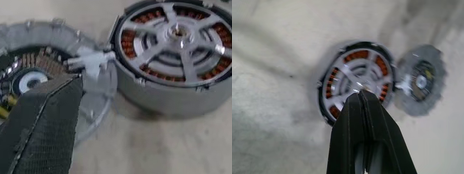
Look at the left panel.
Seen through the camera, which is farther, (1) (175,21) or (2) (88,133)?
(1) (175,21)

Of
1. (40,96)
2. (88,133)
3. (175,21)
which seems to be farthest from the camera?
(175,21)

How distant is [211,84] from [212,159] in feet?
0.132

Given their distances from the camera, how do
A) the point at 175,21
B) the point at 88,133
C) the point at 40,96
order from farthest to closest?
the point at 175,21, the point at 88,133, the point at 40,96

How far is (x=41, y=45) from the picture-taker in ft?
0.606

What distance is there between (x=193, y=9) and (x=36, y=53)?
0.106m

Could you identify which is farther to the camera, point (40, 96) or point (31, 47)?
point (31, 47)

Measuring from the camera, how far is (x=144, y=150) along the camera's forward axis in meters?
0.173

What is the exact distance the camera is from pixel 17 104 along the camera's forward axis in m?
0.079

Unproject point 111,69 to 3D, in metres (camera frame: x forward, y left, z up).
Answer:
(0.180, 0.002, 0.010)

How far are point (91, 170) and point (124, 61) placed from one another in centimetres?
6.1

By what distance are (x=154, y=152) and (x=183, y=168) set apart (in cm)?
1.7

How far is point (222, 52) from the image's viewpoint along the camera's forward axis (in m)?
0.186

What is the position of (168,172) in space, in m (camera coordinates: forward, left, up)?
(0.164, -0.027, -0.043)

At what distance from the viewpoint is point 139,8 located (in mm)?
211

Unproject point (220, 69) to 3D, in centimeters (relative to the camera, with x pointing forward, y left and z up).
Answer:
(18.1, -6.0, 1.0)

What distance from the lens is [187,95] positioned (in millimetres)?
176

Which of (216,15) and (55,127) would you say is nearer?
(55,127)

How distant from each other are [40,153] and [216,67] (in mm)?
134

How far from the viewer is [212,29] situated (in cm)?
19.9

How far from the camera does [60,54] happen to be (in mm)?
181

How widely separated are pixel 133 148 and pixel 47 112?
10.2cm

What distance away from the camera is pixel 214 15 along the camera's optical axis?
20.4cm
